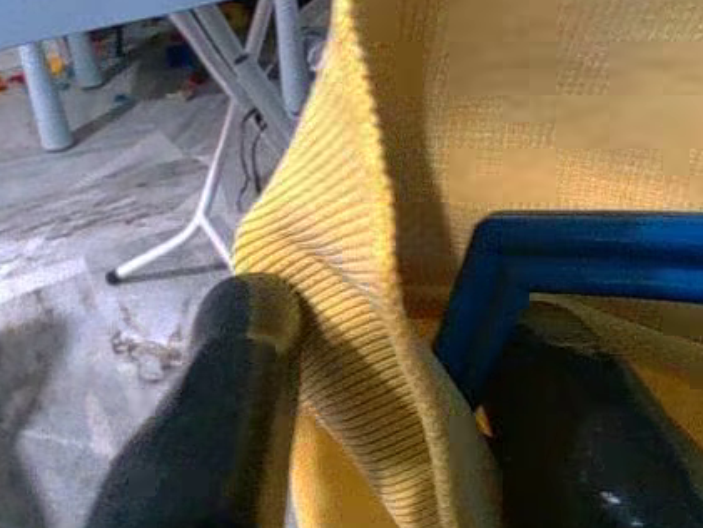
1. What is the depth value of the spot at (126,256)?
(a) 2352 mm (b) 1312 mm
b
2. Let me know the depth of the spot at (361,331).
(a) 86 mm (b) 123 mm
a
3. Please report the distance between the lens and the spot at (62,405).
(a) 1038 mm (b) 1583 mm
a
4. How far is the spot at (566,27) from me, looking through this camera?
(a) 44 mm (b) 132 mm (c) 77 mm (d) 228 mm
c
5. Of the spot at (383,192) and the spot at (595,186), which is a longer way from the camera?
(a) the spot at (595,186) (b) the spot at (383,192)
a
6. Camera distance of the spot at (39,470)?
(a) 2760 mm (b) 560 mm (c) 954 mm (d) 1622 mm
c
